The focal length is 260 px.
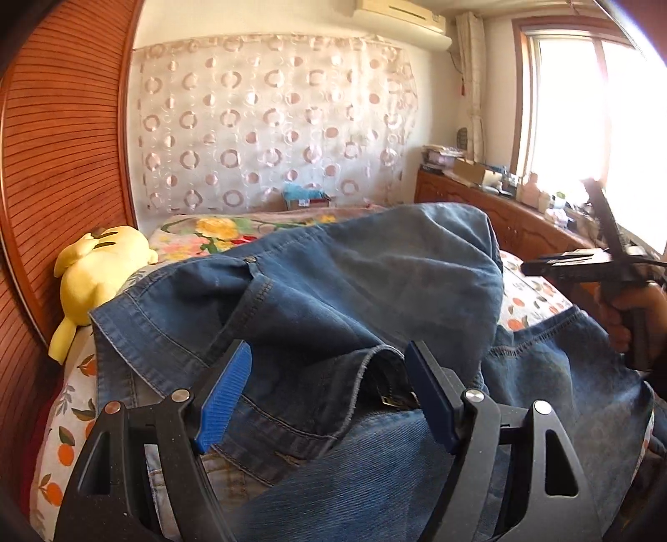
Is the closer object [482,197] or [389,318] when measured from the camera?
[389,318]

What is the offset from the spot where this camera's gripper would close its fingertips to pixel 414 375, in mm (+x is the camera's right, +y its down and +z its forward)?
(36, 4, -34)

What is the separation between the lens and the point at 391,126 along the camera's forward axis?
5.617 feet

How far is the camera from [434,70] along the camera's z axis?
1506mm

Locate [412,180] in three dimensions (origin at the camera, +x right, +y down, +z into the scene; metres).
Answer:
(0.720, -0.844, 1.998)

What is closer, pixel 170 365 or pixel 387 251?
pixel 170 365

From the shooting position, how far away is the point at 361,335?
0.166m

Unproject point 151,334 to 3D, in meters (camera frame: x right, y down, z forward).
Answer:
(-0.139, 0.043, 0.166)

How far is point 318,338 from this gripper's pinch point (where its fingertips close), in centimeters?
3.4

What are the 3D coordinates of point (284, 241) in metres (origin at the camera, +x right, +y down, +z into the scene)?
(-0.045, -0.041, 0.271)

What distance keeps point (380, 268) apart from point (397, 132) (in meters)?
1.959

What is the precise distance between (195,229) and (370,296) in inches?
39.04

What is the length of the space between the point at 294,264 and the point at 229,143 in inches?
68.17

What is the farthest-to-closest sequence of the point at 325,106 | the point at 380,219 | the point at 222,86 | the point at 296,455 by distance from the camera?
1. the point at 325,106
2. the point at 222,86
3. the point at 380,219
4. the point at 296,455

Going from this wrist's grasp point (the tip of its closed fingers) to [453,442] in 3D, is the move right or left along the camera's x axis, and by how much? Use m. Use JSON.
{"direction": "right", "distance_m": 0.036}

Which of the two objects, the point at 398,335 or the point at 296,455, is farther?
the point at 398,335

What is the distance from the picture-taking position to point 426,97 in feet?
5.378

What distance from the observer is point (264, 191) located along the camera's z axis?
1795 millimetres

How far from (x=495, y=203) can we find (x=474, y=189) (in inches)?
8.15

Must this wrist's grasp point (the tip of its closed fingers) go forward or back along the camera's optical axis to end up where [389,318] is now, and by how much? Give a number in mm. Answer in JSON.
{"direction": "forward", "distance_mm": 73}

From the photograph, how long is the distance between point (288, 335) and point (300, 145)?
1.845 metres

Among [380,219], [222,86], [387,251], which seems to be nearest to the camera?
[387,251]

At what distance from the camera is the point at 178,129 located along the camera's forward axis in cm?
137.0

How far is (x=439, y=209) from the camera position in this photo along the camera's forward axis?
28.5cm

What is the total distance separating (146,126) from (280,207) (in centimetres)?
125.8

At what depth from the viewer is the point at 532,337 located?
0.204 m

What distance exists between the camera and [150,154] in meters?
1.391
